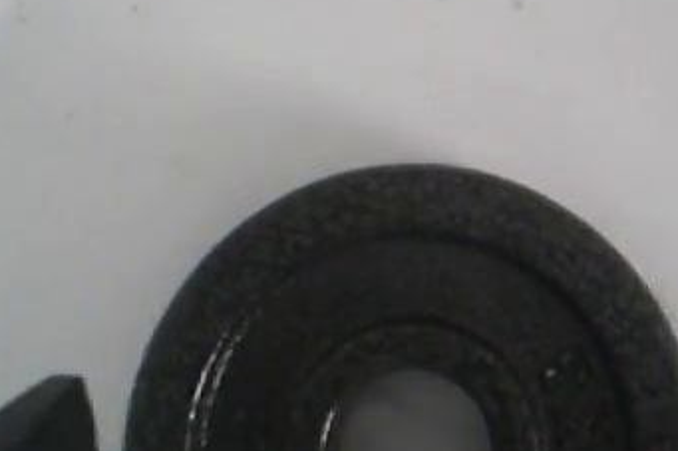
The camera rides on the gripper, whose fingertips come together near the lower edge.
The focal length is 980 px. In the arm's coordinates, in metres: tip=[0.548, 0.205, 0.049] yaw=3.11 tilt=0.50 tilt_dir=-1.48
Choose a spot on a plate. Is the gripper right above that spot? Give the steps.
Plate: pixel (605, 404)
Going straight down, the gripper lands at: (458, 415)
Offset right in the image ≈ 0.023 m
Offset up in the image ≈ 0.003 m
Image right, in the arm's axes = (cos(yaw), sin(yaw)) = (cos(3.11), sin(3.11)) = (-1.000, 0.032)
Image up, in the arm's axes = (-sin(yaw), cos(yaw)) = (-0.032, -1.000)
Move = offset right * image right + offset up * image up = 0.023 * (-1.000, 0.032) + 0.003 * (-0.032, -1.000) = (-0.023, -0.002) m
Goal = tip + move = (0.548, 0.205) + (-0.023, -0.002) = (0.525, 0.203) m
Distance to move = sqrt((-0.023)^2 + (-0.002)^2) = 0.023 m
Lined up (within 0.02 m)? 0.023 >= 0.02, so no
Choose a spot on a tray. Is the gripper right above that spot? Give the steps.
Tray: pixel (418, 8)
Going straight down, the gripper lands at: (458, 415)
Offset right in the image ≈ -0.009 m
Offset up in the image ≈ 0.071 m
Image right, in the arm's axes = (cos(yaw), sin(yaw)) = (cos(3.11), sin(3.11)) = (-1.000, 0.032)
Image up, in the arm's axes = (-sin(yaw), cos(yaw)) = (-0.032, -1.000)
Move = offset right * image right + offset up * image up = -0.009 * (-1.000, 0.032) + 0.071 * (-0.032, -1.000) = (0.007, -0.071) m
Goal = tip + move = (0.548, 0.205) + (0.007, -0.071) = (0.555, 0.134) m
Distance to move = sqrt(0.007^2 + (-0.071)^2) = 0.071 m
Lined up (within 0.02 m)? 0.071 >= 0.02, so no
